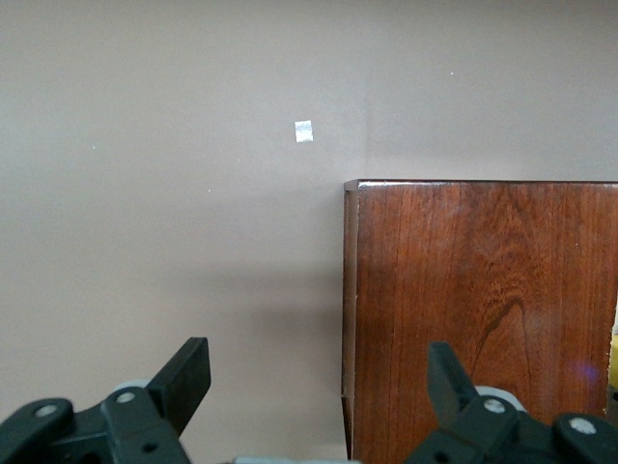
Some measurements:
Of pixel 564,130 and pixel 603,238, the one sitting further away is pixel 564,130.
The distance between the lens and pixel 122,204 is 0.561 metres.
The camera depth at pixel 264,117 is 0.544 metres.
From the viewpoint of this photo, pixel 381,29 is 0.529 metres away.
Straight-line distance, pixel 522,83 to pixel 381,29: 0.218 metres.
The depth of pixel 603,129 is 0.544 metres.
The camera is separated from pixel 522,83 by 0.537 metres.
